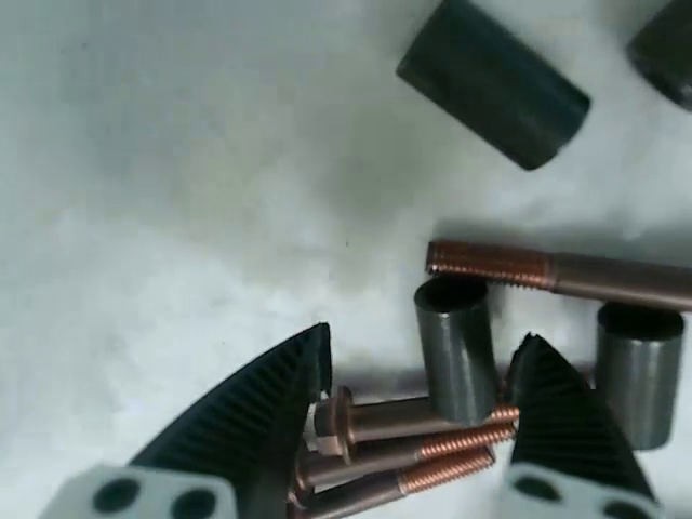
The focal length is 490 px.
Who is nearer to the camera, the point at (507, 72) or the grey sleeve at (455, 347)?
The point at (507, 72).

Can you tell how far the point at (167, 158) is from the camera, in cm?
Roughly 12.8 centimetres.

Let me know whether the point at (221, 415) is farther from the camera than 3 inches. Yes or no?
Yes.

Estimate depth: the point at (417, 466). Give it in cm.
Roughly 15.6 centimetres.

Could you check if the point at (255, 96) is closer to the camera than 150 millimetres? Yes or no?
Yes.

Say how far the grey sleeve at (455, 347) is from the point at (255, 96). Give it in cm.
Roughly 8.1 centimetres.

